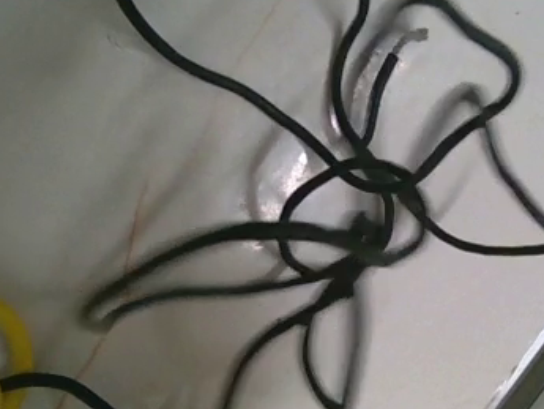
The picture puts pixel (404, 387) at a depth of 116 mm.
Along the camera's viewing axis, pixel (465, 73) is 106 mm out.
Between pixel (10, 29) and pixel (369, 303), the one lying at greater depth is pixel (369, 303).
